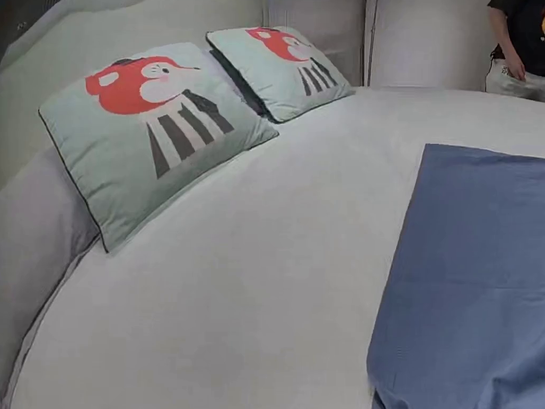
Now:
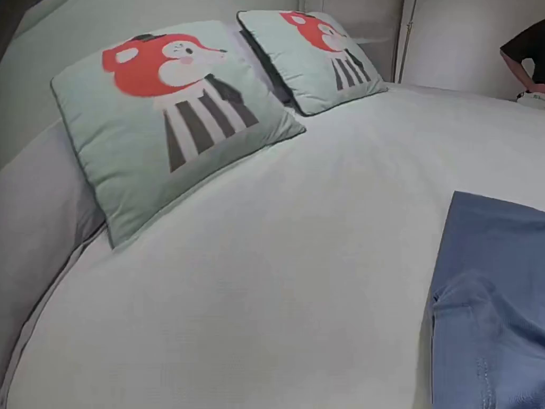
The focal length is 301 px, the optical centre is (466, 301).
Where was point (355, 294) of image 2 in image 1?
[327, 253]
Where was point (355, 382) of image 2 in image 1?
[327, 321]
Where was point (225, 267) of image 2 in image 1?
[211, 249]
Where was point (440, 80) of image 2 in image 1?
[408, 81]
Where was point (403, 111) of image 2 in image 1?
[370, 108]
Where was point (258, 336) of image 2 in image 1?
[242, 297]
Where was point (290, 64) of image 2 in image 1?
[259, 76]
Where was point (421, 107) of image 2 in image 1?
[388, 104]
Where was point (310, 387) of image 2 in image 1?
[287, 330]
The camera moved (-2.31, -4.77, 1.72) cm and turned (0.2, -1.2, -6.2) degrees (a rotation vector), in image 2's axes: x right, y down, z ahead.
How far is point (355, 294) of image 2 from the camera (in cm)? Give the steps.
In image 1: (327, 253)
Lens distortion: too large to triangulate
Depth: about 23.0 cm
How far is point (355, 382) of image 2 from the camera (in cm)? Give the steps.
In image 1: (327, 321)
Lens distortion: too large to triangulate
Depth: about 18.2 cm
